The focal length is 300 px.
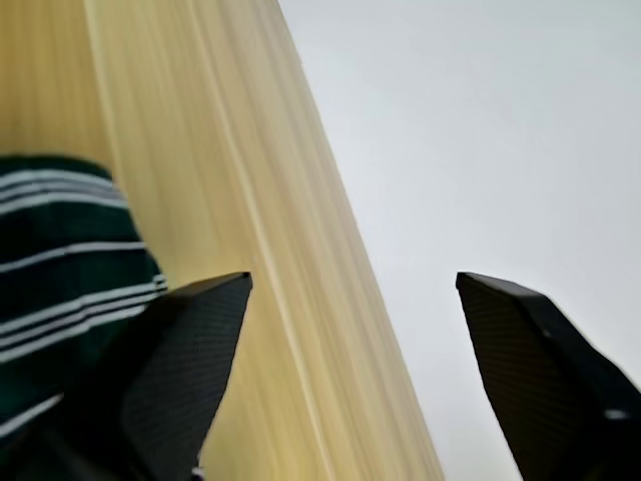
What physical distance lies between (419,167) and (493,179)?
118 mm

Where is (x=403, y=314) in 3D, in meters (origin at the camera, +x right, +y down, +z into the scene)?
(0.141, 0.103, 0.547)

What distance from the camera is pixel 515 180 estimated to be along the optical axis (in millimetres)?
482

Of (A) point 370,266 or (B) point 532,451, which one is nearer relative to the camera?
(B) point 532,451

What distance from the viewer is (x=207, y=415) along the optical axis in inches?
2.84

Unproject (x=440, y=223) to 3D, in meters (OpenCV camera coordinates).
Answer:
(0.197, -0.056, 0.520)

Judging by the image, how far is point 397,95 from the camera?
538mm

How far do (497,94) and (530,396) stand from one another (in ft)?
1.859

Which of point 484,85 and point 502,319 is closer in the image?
point 502,319

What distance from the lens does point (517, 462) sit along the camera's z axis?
0.221ft

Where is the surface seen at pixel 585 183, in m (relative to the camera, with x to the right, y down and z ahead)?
(0.392, -0.110, 0.456)

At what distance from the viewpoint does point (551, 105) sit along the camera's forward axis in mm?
467

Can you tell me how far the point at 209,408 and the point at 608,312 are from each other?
58.9cm

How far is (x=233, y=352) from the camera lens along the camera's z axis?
0.087m

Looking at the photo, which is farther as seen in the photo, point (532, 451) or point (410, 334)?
point (410, 334)

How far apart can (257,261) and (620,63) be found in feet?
1.969

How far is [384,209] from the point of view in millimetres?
550

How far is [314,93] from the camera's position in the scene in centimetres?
58.2

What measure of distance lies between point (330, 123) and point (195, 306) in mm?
575

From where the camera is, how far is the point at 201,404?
0.069m

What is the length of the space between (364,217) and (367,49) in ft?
1.000
